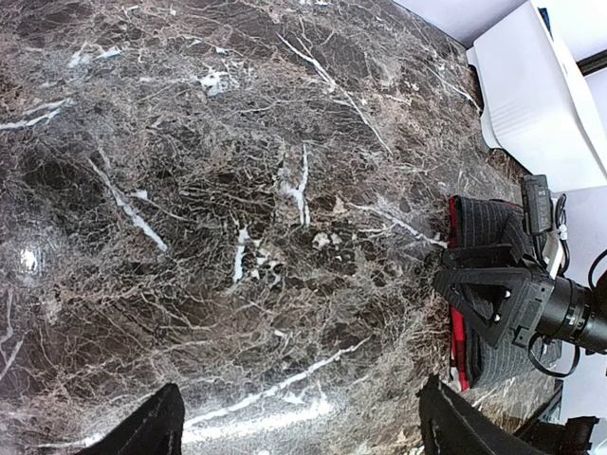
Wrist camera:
Between the spot at pixel (310,398) and the spot at pixel (421,195), the one closer to the camera is the spot at pixel (310,398).
The Euclidean distance from the spot at pixel (344,241) to the spot at pixel (461,324) measures 170 mm.
The spot at pixel (256,140) appears at a camera distance of 254 mm.
The spot at pixel (344,241) lies at roughly 278 mm from the camera.
The camera sees the spot at pixel (556,300) at a depth of 219 mm.
